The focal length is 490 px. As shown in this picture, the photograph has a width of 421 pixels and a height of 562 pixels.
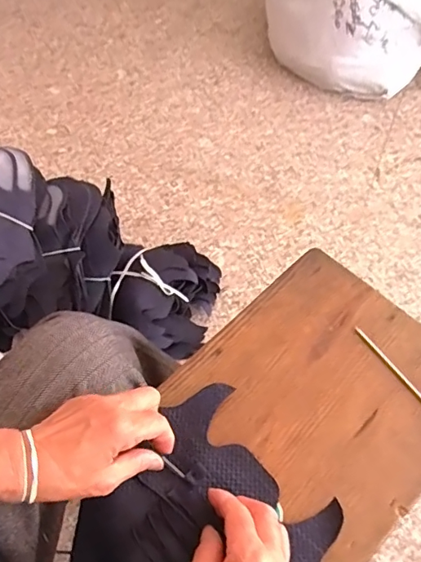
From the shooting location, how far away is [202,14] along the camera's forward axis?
1.422 meters

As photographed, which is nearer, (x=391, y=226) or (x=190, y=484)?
(x=190, y=484)

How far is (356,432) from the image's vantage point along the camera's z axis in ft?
1.449

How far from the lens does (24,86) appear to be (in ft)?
4.229

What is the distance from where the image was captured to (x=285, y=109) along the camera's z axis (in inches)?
50.21

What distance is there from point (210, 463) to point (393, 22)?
1103mm

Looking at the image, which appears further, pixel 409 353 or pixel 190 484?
pixel 409 353

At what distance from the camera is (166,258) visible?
0.940 metres

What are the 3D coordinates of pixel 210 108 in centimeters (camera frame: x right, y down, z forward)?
(-0.7, -39.1, 126.5)

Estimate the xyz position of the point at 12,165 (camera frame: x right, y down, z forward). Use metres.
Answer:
(-0.307, -0.172, 0.786)

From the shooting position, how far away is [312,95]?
51.69 inches

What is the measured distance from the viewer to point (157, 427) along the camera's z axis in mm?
371

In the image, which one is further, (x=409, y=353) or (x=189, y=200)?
(x=189, y=200)

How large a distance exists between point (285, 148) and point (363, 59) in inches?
10.07

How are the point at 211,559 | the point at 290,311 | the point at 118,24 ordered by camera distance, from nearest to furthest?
the point at 211,559, the point at 290,311, the point at 118,24

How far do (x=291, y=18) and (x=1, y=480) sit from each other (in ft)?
3.940

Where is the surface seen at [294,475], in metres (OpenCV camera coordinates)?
(0.073, 0.170, 0.416)

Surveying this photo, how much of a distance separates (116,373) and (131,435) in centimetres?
8.7

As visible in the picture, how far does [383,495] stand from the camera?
0.410 metres

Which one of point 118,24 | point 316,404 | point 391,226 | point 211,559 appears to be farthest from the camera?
point 118,24

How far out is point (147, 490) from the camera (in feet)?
1.273

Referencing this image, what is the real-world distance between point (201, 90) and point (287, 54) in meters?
0.217

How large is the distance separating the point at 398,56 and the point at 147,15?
2.057 feet
